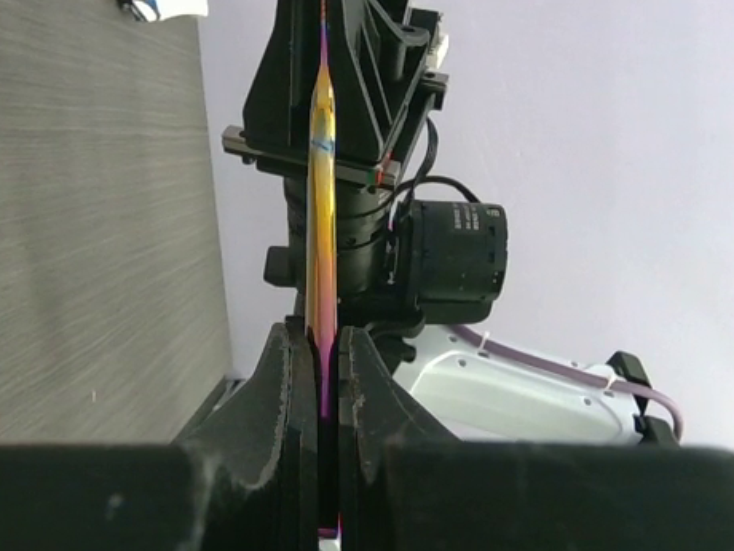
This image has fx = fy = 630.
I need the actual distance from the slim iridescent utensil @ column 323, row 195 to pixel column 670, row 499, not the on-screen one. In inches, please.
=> 5.1 in
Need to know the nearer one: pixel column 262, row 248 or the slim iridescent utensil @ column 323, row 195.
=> the slim iridescent utensil @ column 323, row 195
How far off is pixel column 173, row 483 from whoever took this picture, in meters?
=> 0.033 m
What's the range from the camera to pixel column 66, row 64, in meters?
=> 0.427 m
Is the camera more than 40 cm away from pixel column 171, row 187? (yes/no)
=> yes
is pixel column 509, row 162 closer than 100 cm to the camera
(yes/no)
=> yes
